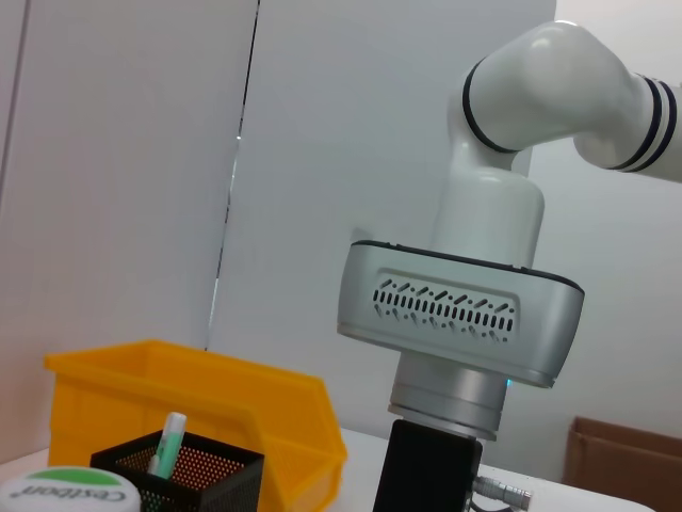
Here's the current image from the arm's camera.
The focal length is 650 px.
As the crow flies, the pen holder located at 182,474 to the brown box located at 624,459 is 217.8cm.
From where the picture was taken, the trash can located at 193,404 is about 46.2cm away.
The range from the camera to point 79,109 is 61.7cm.
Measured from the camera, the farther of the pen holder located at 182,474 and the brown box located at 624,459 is the brown box.
